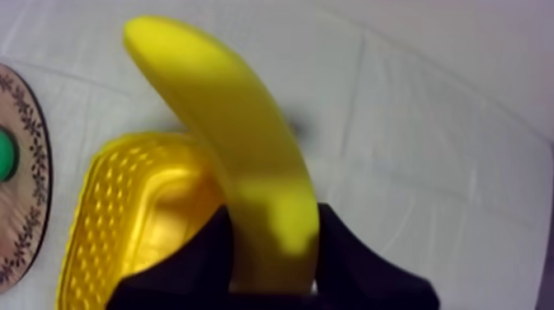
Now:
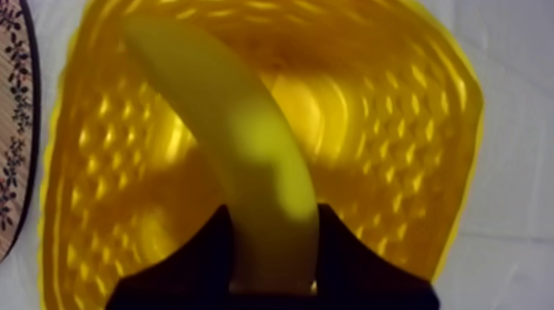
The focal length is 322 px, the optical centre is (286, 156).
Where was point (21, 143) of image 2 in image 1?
[38, 212]
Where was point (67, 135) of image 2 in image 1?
[79, 220]
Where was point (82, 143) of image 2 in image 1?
[85, 224]
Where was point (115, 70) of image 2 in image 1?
[104, 187]
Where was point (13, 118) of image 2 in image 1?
[33, 195]
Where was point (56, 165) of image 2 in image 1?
[73, 234]
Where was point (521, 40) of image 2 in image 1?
[410, 150]
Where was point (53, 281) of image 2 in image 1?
[61, 294]
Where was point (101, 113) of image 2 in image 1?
[96, 209]
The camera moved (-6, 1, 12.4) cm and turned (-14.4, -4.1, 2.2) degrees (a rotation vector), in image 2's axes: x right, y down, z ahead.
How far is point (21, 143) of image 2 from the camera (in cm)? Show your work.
Match in image 1: (38, 212)
Lens distortion: too large to triangulate
Estimated depth ≈ 17.1 cm
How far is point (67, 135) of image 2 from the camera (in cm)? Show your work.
Match in image 1: (79, 220)
Lens distortion: too large to triangulate
Estimated depth ≈ 10.5 cm
